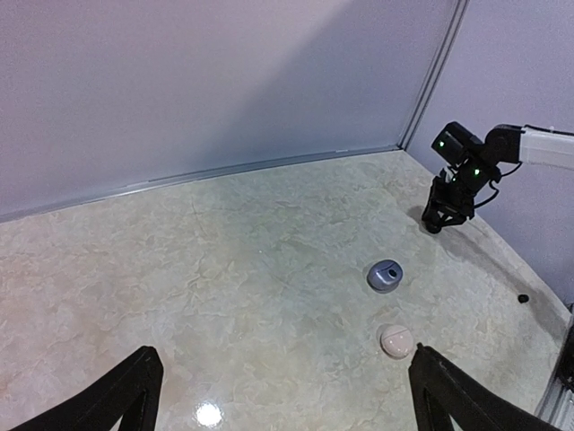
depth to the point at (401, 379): 35 cm
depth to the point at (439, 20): 66 cm
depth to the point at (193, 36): 42 cm
